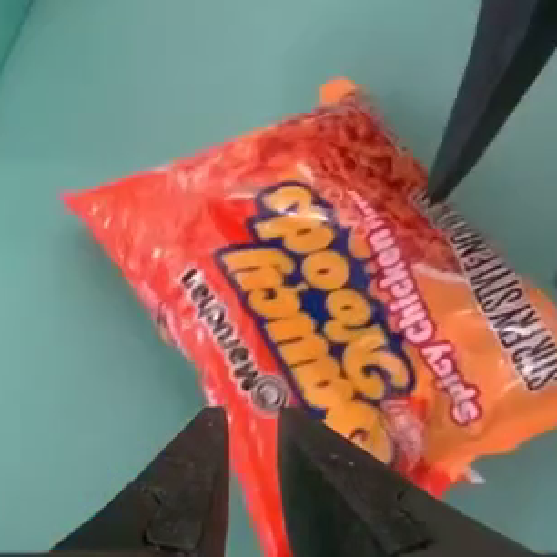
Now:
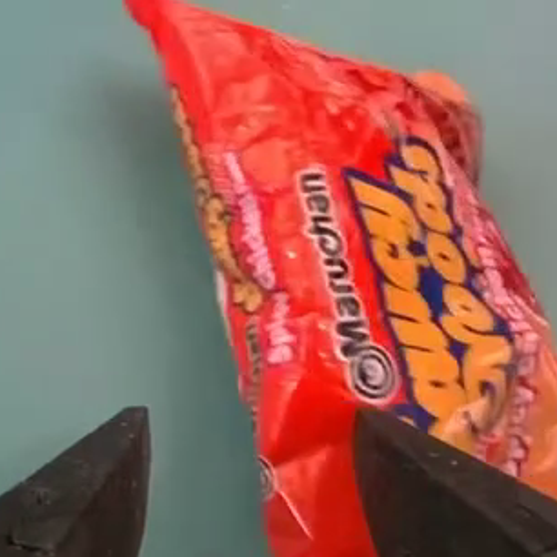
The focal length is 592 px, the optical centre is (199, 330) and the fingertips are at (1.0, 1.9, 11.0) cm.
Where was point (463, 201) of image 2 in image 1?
[346, 203]
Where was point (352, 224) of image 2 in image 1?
[229, 292]
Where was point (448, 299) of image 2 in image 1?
[330, 306]
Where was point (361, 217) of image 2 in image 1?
[235, 283]
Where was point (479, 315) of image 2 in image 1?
[359, 310]
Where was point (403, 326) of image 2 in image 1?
[288, 349]
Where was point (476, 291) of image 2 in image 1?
[359, 286]
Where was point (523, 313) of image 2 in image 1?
[415, 283]
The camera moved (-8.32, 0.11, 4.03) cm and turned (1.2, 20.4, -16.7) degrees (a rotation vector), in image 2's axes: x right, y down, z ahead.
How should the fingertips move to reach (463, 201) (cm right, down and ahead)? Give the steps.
Match in image 1: (346, 203)
Lens distortion: small
Corrected for the turn = (346, 203) rotated by (-1.2, -20.4, 16.7) degrees = (162, 236)
Shift in x = 162 - 463 = -301 px
Pixels from centre = 162 - 199 = -37 px
Depth = (focal length * move right - pixels from centre * move ahead) / shift = (592 * (-8.32) - (-37) * 4.03) / (-301) = (-4925.44 - (-149.11)) / (-301) = -4776.33 / (-301) = 15.9 cm
Right of the camera = (x - centre x) * depth / focal length = (463 - 199) * 15.9 / 592 = 7.1 cm
Down from the camera = (y - centre y) * depth / focal length = (201 - 330) * 15.9 / 592 = -3.5 cm
From the fingertips = (right, down, depth) - fingertips = (7.1, -3.5, 15.9) - (1.0, 1.9, 11.0) = (6.1, -5.4, 4.9) cm
Between the fingers? no
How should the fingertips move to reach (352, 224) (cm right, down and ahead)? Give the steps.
Match in image 1: (229, 292)
Lens distortion: small
Corrected for the turn = (229, 292) rotated by (-1.2, -20.4, 16.7) degrees = (24, 282)
Shift in x = 24 - 352 = -328 px
Pixels from centre = 24 - 199 = -175 px
Depth = (focal length * move right - pixels from centre * move ahead) / shift = (592 * (-8.32) - (-175) * 4.03) / (-328) = (-4925.44 - (-705.25)) / (-328) = -4220.19 / (-328) = 12.9 cm
Right of the camera = (x - centre x) * depth / focal length = (352 - 199) * 12.9 / 592 = 3.3 cm
Down from the camera = (y - centre y) * depth / focal length = (224 - 330) * 12.9 / 592 = -2.3 cm
From the fingertips = (right, down, depth) - fingertips = (3.3, -2.3, 12.9) - (1.0, 1.9, 11.0) = (2.3, -4.2, 1.9) cm
Between the fingers? no
